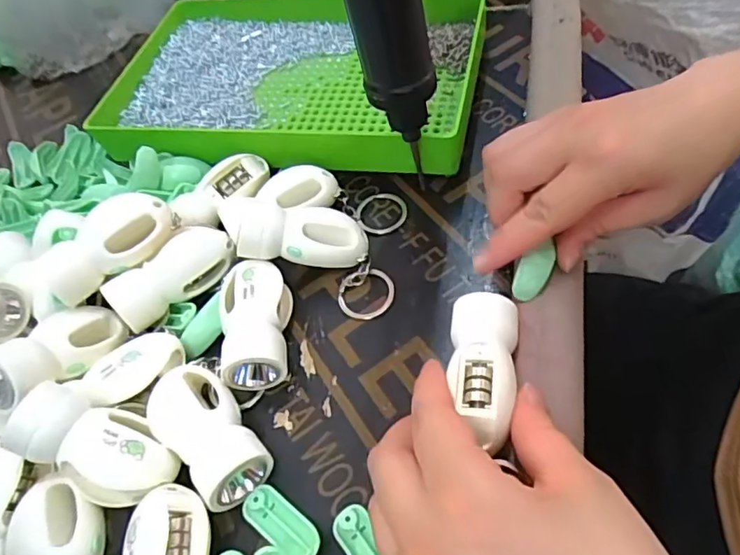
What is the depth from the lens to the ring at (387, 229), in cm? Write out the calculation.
Opposite edges: (353, 214), (408, 214)
Actual size across the line of sight ≈ 3.1 cm
Size in pixels = 408 − 353 = 55 px
Focal length ≈ 560 px
Depth = focal length × actual size ÷ size in pixels = 560 × 3.1 ÷ 55 = 31.6 cm
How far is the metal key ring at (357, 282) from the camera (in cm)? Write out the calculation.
Opposite edges: (337, 294), (395, 294)
Actual size across the line of sight ≈ 3.0 cm
Size in pixels = 395 − 337 = 58 px
Depth = focal length × actual size ÷ size in pixels = 560 × 3.0 ÷ 58 = 29.0 cm
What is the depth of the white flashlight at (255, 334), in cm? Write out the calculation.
Opposite edges: (255, 260), (255, 391)
Actual size across the line of sight ≈ 6.4 cm
Size in pixels = 391 − 260 = 131 px
Depth = focal length × actual size ÷ size in pixels = 560 × 6.4 ÷ 131 = 27.4 cm
